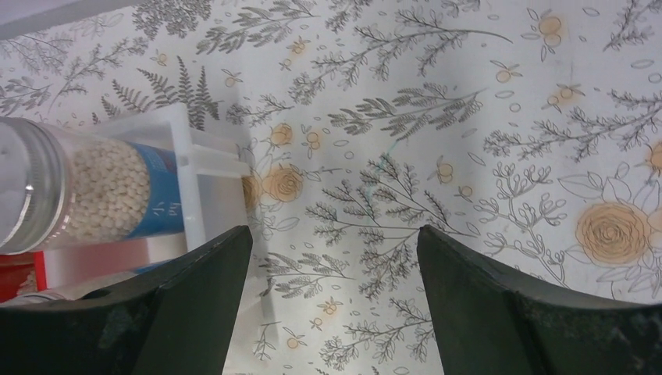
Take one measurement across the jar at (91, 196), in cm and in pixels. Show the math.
Physical size ~ 5.6 cm
Edge pixels: (91, 134), (91, 244)
Size in the image = 244 - 134 = 110 px
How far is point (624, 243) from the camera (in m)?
0.21
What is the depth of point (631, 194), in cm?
20.8
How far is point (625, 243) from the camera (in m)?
0.21
